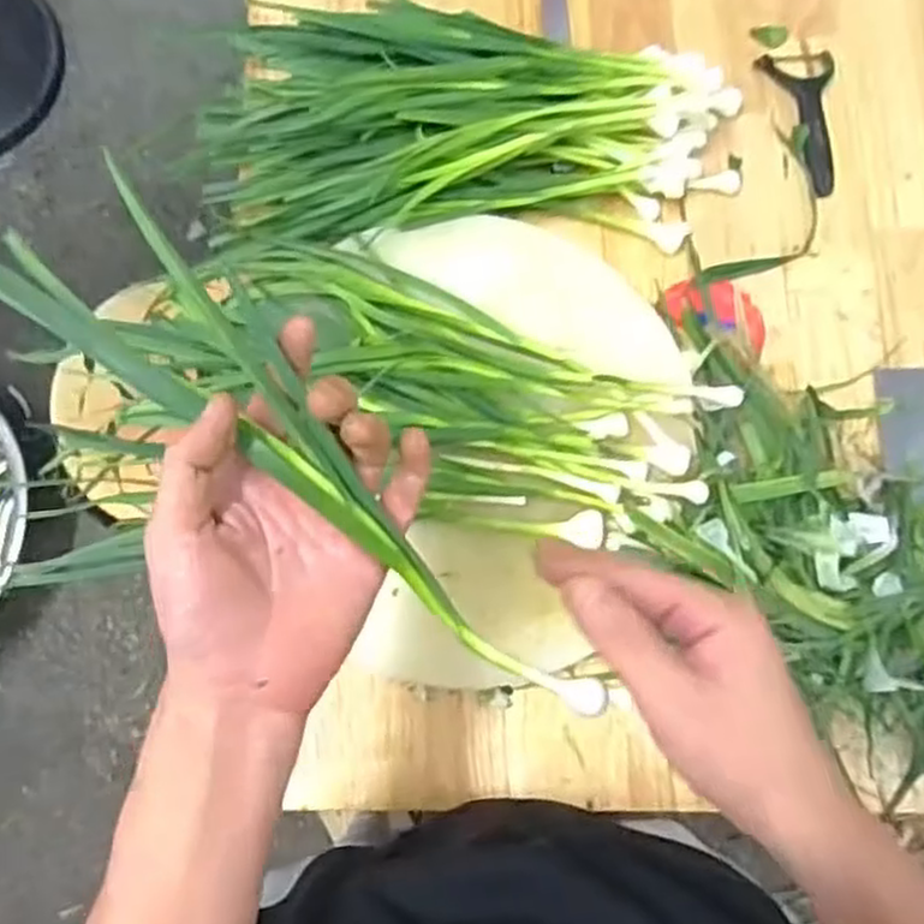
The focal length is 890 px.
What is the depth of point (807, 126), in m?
0.782
